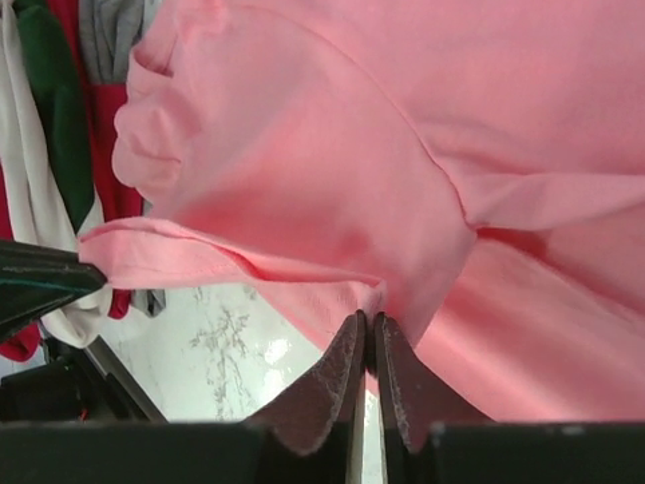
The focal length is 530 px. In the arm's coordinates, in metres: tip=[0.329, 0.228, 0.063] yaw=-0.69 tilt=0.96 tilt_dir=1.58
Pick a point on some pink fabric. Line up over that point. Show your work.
Pink fabric: pixel (530, 142)
Where the gripper would land: (446, 303)
Gap right in the image ≈ 0.021 m
Gap up in the image ≈ 0.053 m
Image right, in the arm's axes = (cos(yaw), sin(yaw)) = (cos(-0.69), sin(-0.69)) = (0.771, -0.637)
Image up, in the arm's axes = (-sin(yaw), cos(yaw)) = (0.637, 0.771)
Move = gap right · image right + gap up · image up = 0.021 · (0.771, -0.637) + 0.053 · (0.637, 0.771) = (0.050, 0.027) m
Goal = tip + move = (0.329, 0.228) + (0.050, 0.027) = (0.379, 0.255) m
Distance to move = √(0.050² + 0.027²) = 0.057 m
Already lined up (within 0.02 m)? 0.057 ≥ 0.02, so no
